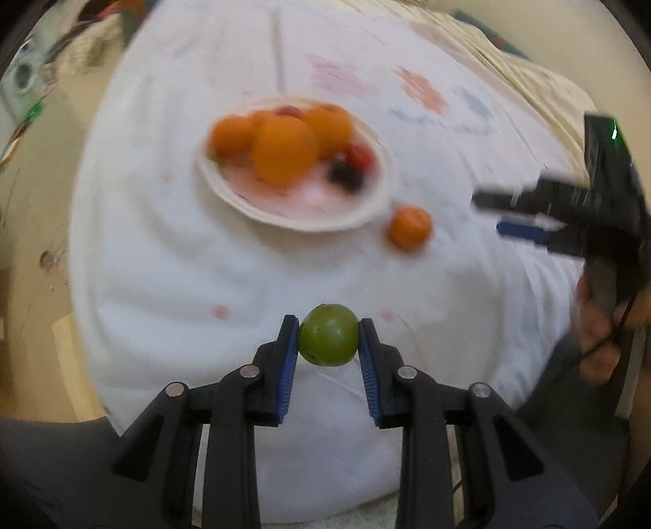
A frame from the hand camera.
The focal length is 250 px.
what depth is the plate at <309, 221> at
Roughly is fine. Reply in plain English.
Answer:
Its depth is about 20 cm.
How far do you reckon the table at <171, 252> is from the green fruit at <327, 341>? Roughly is fine. Reply in plain English.
Answer:
14 cm or so.
Find the real distance, not the image one, between the plate at <309, 221> and the spot at pixel <235, 96>. Roughly is fine. Reply in plain English.
Answer:
It's about 22 cm.
Is the table at <171, 252> at less than 10 cm from the camera? Yes or no?
Answer:
no
Depth reading at the green fruit at <327, 341>? Roughly is fine. Reply in plain English.
Answer:
The depth is 11 cm.
Say which is more distant from the camera: the spot at pixel <438, 186> or the spot at pixel <121, 353>. Reply in plain English.
Answer:
The spot at pixel <438, 186> is the farther one.
Order the spot at pixel <216, 280> and the spot at pixel <449, 392> by distance to the camera: which is closest? Reply in plain English.
Answer:
The spot at pixel <449, 392> sits closer.
Looking at this photo, what's the depth of the spot at pixel <235, 96>? Roughly is fine. Reply in plain English.
Answer:
The camera is 26 cm from the spot at pixel <235, 96>.
